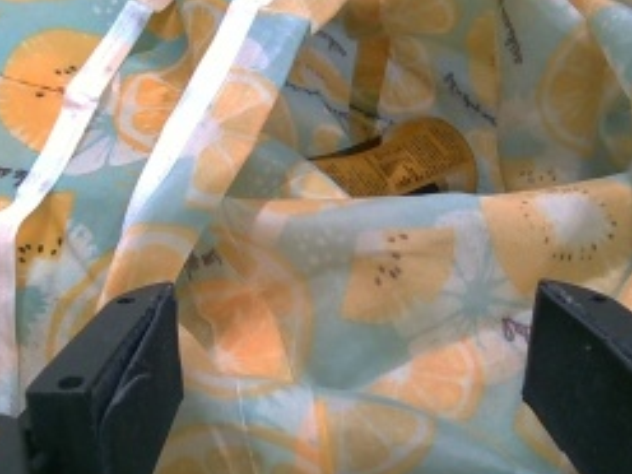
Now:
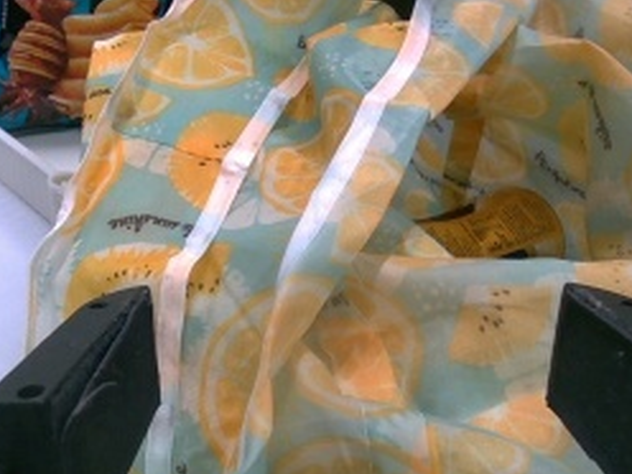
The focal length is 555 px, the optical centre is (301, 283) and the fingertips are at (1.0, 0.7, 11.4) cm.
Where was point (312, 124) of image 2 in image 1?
[179, 42]
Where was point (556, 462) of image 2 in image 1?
[464, 428]
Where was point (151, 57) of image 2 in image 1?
out of view
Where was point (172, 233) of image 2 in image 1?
[0, 182]
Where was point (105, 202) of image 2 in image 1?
out of view
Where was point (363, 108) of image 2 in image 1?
[229, 15]
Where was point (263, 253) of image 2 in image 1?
[113, 202]
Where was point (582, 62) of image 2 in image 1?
out of view
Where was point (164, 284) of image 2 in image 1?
out of view
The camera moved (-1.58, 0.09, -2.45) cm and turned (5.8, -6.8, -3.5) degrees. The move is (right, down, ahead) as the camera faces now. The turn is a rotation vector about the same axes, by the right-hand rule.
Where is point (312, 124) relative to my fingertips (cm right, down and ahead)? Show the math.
Match in image 1: (179, 42)
Lens distortion: small
Corrected for the turn = (179, 42) rotated by (-5.8, 6.8, 3.5) degrees = (262, 105)
Disparity in x = 262 − 312 = -50 px
Pixels from centre = 262 − 301 = -39 px
Depth = (focal length × move right − pixels from centre × move ahead) / disparity = (555 × (-1.58) − (-39) × (-2.45)) / (-50) = (-876.9 − 95.55) / (-50) = -972.45 / (-50) = 19.4 cm
Right of the camera = (x − centre x) × depth / focal length = (312 − 301) × 19.4 / 555 = 0.4 cm
Down from the camera = (y − centre y) × depth / focal length = (124 − 283) × 19.4 / 555 = -5.6 cm
Offset = (right, down, depth) − fingertips = (0.4, -5.6, 19.4) − (1.0, 0.7, 11.4) = (-0.6, -6.3, 8.0) cm
Between the fingers? no
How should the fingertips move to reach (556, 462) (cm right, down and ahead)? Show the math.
Match in image 1: (464, 428)
Lens distortion: small
Corrected for the turn = (464, 428) rotated by (-5.8, 6.8, 3.5) degrees = (534, 510)
Disparity in y = 510 − 462 = 48 px
Pixels from centre = 510 − 283 = 227 px
Depth = (focal length × move down − pixels from centre × move ahead) / disparity = (555 × 0.09 − 227 × (-2.45)) / 48 = (49.95 − (-556.15)) / 48 = 606.1 / 48 = 12.6 cm
Right of the camera = (x − centre x) × depth / focal length = (556 − 301) × 12.6 / 555 = 5.8 cm
Down from the camera = (y − centre y) × depth / focal length = (462 − 283) × 12.6 / 555 = 4.1 cm
Offset = (right, down, depth) − fingertips = (5.8, 4.1, 12.6) − (1.0, 0.7, 11.4) = (4.8, 3.4, 1.2) cm
Between the fingers? no
